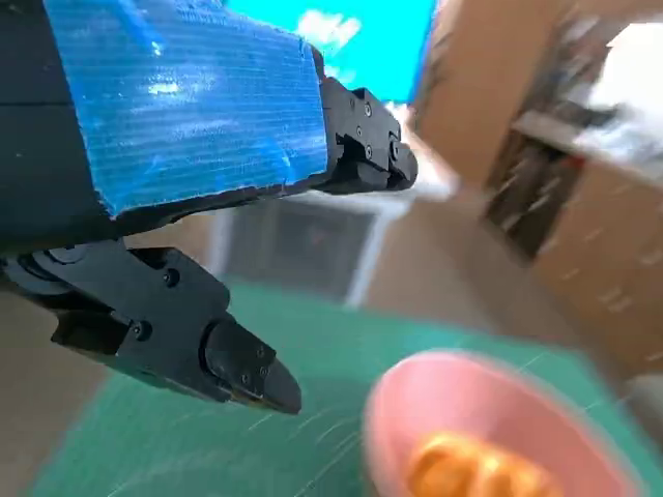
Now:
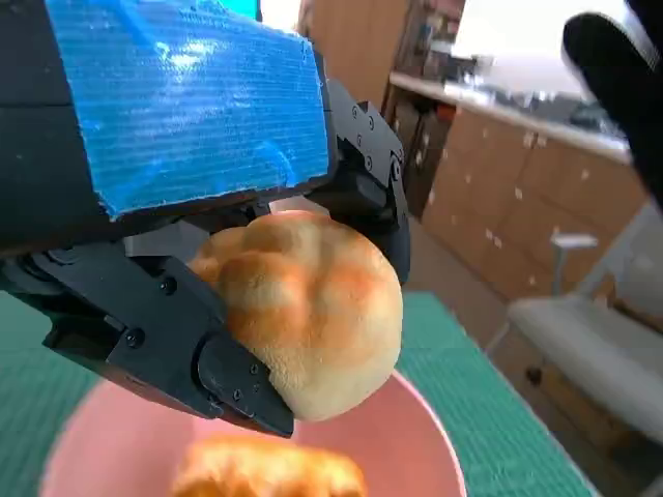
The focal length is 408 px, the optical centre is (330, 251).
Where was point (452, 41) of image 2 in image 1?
[587, 92]
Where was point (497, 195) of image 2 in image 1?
[622, 257]
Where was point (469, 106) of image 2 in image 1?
[601, 161]
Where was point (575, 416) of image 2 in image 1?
out of view
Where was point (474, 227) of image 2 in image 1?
[590, 287]
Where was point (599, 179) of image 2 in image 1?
out of view
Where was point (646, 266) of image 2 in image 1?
out of view
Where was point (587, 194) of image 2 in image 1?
out of view
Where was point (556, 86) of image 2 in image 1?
out of view
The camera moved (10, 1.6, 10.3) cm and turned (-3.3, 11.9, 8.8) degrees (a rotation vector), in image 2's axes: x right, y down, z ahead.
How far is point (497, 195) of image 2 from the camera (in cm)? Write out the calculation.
Same point in image 1: (622, 257)
Lens distortion: small
Corrected for the turn = (622, 257) rotated by (3.3, -11.9, -8.8) degrees = (506, 200)
Parallax in x = 506 - 497 = 9 px, too small to triangulate
Depth by eye ≈ 199.9 cm
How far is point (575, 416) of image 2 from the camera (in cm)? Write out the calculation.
Same point in image 1: out of view, so can't triangulate
Depth by eye ≈ 129.7 cm
